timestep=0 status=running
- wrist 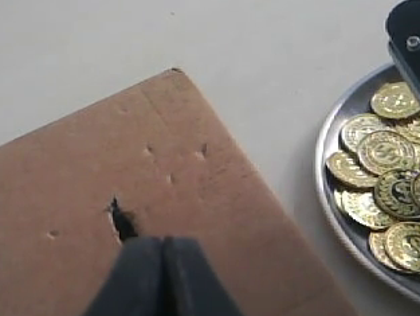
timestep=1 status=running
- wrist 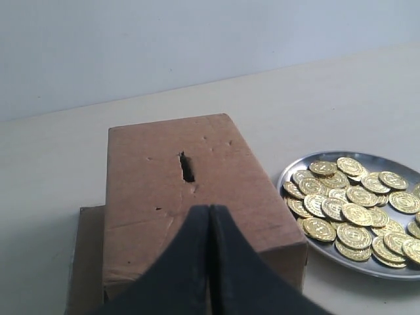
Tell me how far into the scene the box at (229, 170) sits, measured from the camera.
27.8 centimeters

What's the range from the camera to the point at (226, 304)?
6.1 centimeters

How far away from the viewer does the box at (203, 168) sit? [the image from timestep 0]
30.7 centimeters

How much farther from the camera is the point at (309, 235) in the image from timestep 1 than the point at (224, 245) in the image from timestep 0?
6.2 centimeters

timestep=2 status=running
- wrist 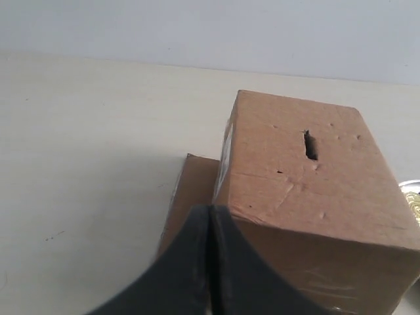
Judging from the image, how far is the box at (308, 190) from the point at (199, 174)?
17.7 centimeters

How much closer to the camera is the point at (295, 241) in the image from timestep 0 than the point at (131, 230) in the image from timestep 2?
4.5 centimeters

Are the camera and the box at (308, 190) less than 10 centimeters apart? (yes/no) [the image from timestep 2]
no

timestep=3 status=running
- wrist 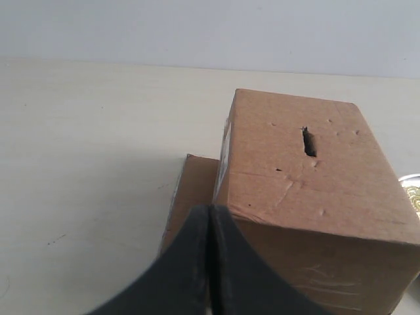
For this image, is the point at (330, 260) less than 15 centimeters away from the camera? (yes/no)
no

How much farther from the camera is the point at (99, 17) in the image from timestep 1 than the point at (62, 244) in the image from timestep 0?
26.8 centimeters

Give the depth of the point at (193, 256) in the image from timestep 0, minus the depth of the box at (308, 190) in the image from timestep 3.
-12.7 centimeters

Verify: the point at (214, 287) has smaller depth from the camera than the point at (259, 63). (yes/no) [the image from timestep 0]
yes

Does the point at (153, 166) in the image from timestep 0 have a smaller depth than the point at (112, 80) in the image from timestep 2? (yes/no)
yes

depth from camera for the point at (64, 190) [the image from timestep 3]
35.9 centimeters

